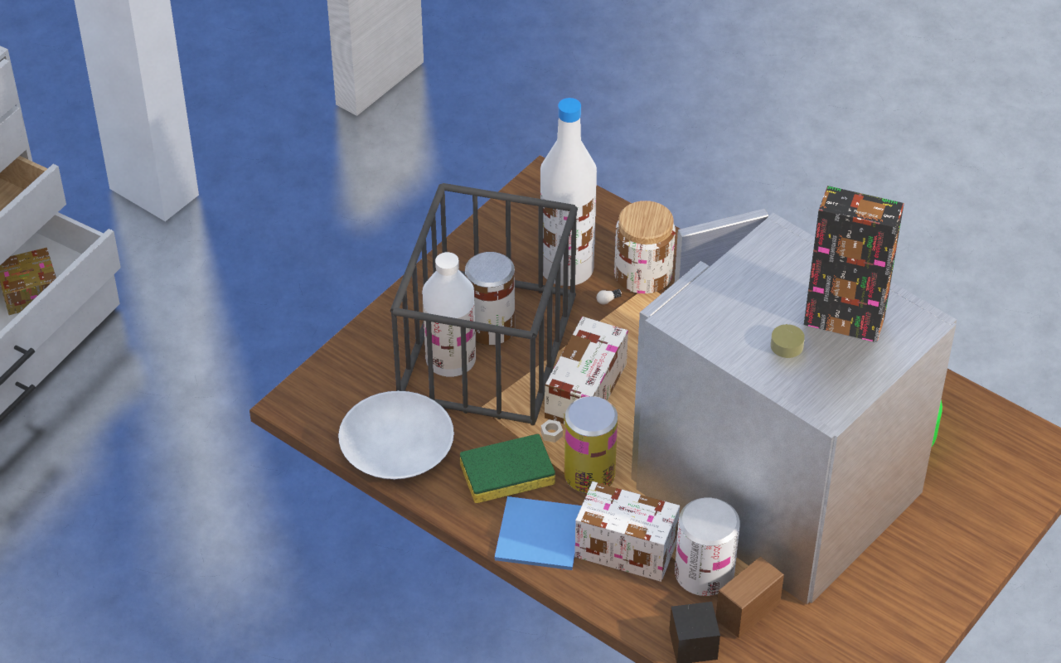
- pixel [210, 405] distance from viewpoint: 401 centimetres
- true distance the bulb at pixel [608, 296] to the cap at pixel [787, 341]: 53 centimetres
- depth order the bulb at pixel [608, 296] vs the cap at pixel [787, 341] - farther: the bulb
- the sponge at pixel [507, 468] distance from viewpoint: 288 centimetres
- measured depth of the box at pixel [852, 263]: 256 centimetres
